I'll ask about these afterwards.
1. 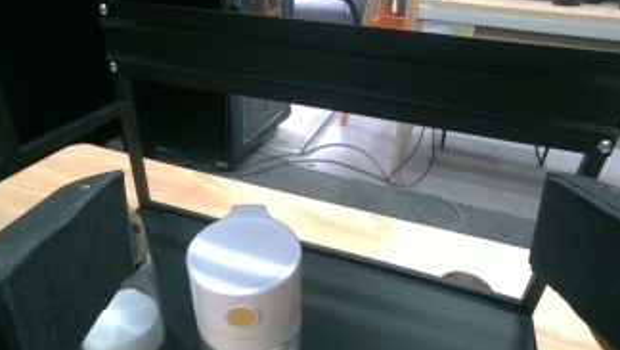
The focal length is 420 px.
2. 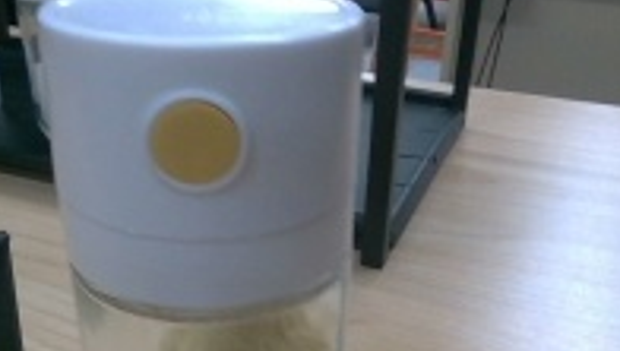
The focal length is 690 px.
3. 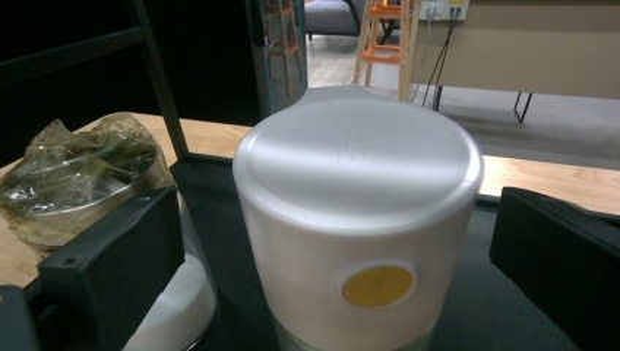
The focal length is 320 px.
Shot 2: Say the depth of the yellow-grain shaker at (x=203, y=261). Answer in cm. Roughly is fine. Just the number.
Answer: 12
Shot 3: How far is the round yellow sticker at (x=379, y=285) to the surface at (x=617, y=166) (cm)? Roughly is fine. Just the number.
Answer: 193
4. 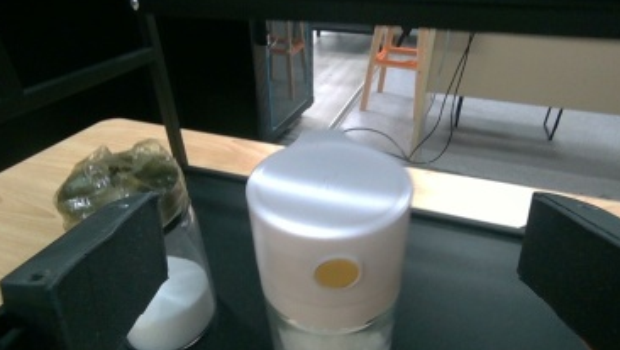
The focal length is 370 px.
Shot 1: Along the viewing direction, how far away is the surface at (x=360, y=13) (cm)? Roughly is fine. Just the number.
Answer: 305
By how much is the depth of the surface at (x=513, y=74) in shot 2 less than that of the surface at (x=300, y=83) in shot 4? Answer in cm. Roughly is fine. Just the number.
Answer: 34
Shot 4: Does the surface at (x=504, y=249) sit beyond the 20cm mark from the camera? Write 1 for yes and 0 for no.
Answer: 1
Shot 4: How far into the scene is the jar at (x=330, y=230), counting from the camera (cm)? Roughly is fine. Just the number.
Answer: 11
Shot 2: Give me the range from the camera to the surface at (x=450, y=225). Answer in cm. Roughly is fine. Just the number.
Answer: 33
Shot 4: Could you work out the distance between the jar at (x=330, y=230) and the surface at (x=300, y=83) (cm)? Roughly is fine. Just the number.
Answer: 194
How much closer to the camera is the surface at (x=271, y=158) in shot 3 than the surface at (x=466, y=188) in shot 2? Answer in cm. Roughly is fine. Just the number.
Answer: 30
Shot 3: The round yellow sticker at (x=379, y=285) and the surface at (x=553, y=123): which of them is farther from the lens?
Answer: surface at (x=553, y=123)
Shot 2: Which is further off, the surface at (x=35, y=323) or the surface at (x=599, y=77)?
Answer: surface at (x=599, y=77)
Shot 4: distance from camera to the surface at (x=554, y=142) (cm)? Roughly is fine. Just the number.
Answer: 182
